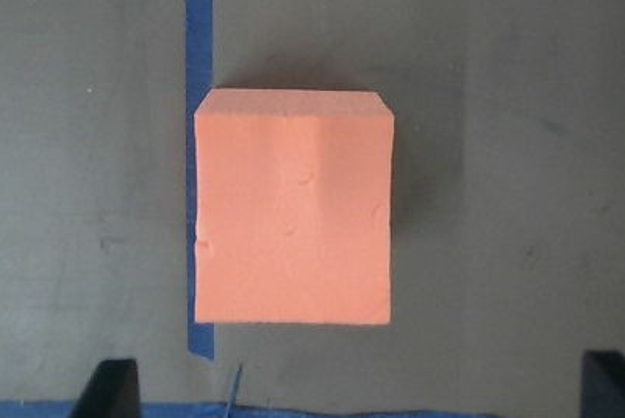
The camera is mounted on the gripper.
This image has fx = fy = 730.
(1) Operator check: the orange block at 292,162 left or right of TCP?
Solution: Left.
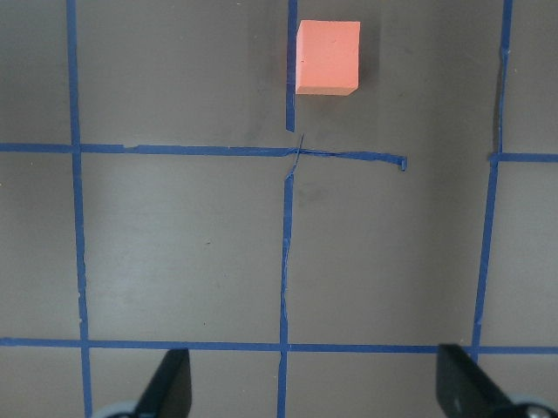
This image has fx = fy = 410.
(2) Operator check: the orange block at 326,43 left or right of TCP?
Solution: Right.
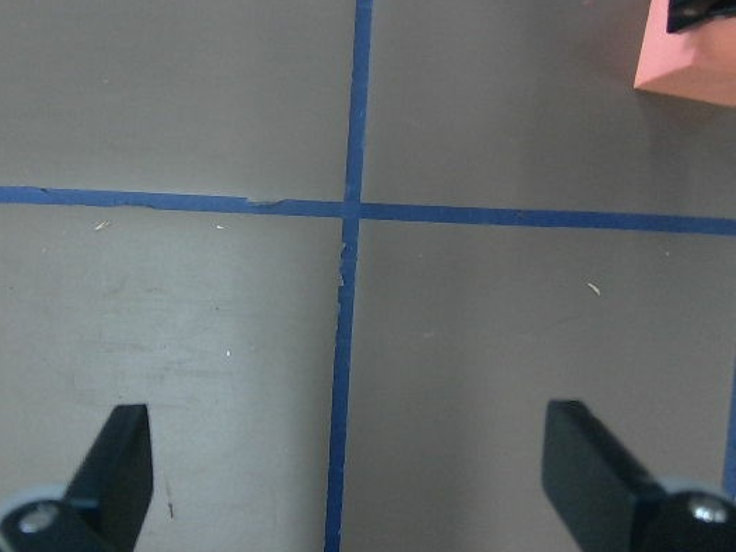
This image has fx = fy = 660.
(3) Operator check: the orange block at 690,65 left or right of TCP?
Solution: Right.
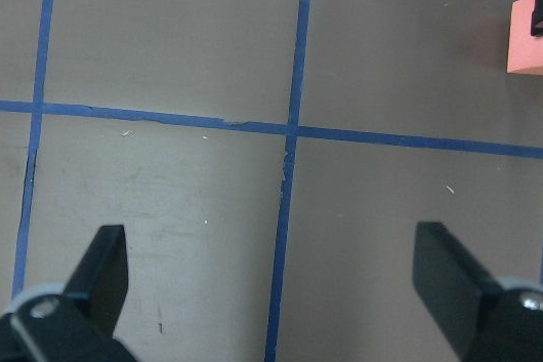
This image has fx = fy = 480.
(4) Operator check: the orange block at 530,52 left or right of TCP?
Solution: Right.
